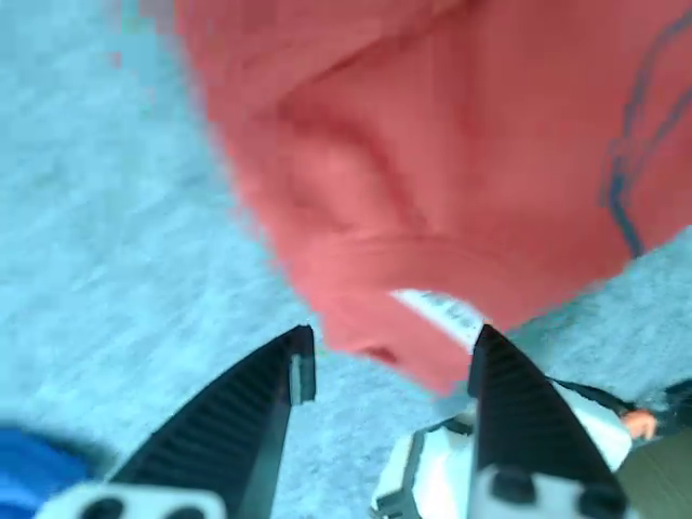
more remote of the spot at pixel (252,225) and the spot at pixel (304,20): the spot at pixel (252,225)
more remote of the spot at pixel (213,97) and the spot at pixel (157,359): the spot at pixel (157,359)
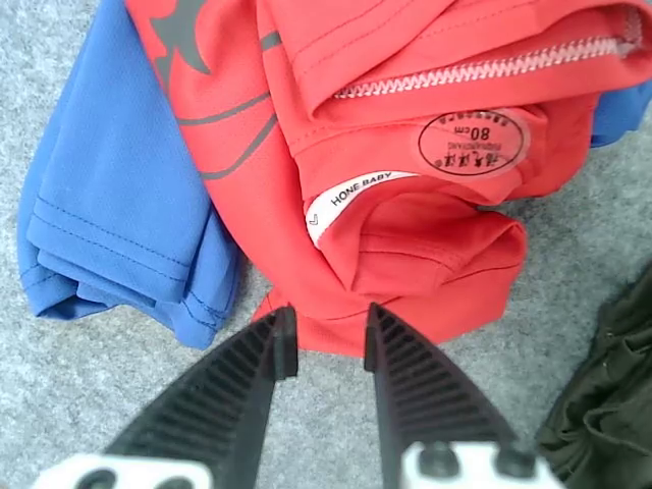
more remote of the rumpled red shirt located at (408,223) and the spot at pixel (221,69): the rumpled red shirt located at (408,223)
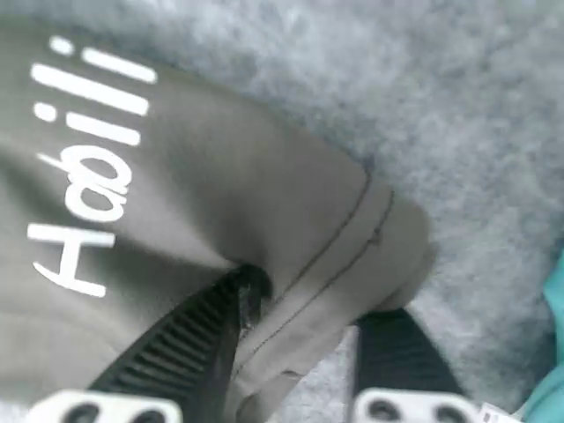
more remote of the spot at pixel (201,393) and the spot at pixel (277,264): the spot at pixel (277,264)
